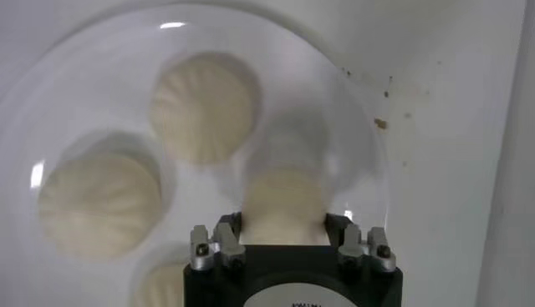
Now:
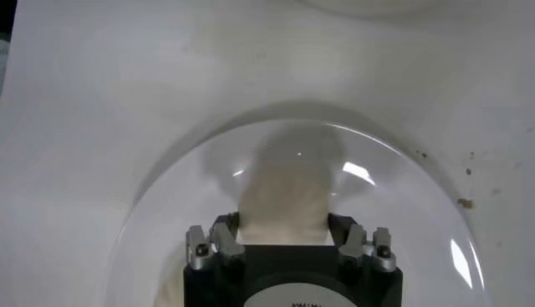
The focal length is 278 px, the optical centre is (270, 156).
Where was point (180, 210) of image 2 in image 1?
[78, 100]
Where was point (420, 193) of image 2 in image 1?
[340, 105]
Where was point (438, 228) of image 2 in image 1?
[353, 142]
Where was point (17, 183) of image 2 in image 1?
out of view
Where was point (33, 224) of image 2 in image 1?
out of view
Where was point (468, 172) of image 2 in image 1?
[386, 94]
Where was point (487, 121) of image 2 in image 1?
[407, 48]
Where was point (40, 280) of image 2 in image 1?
out of view
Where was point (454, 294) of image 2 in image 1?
[361, 204]
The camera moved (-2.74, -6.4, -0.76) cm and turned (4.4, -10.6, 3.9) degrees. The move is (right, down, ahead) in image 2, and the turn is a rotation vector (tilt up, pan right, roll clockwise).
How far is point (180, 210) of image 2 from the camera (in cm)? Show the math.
In image 1: (78, 100)
Lens distortion: small
Corrected for the turn = (78, 100) rotated by (-4.4, 10.6, -3.9) degrees = (145, 136)
Shift in y = 136 - 210 = -74 px
Pixels from centre = 136 - 156 = -20 px
Depth = (focal length · move down - pixels from centre · move ahead) / shift = (278 · (-6.4) - (-20) · (-0.76)) / (-74) = (-1779.2 - 15.2) / (-74) = -1794.4 / (-74) = 24.2 cm
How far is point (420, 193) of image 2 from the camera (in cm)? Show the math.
In image 1: (340, 105)
Lens distortion: small
Corrected for the turn = (340, 105) rotated by (-4.4, 10.6, -3.9) degrees = (394, 118)
Shift in y = 118 - 193 = -75 px
Pixels from centre = 118 - 156 = -38 px
Depth = (focal length · move down - pixels from centre · move ahead) / shift = (278 · (-6.4) - (-38) · (-0.76)) / (-75) = (-1779.2 - 28.88) / (-75) = -1808.08 / (-75) = 24.1 cm
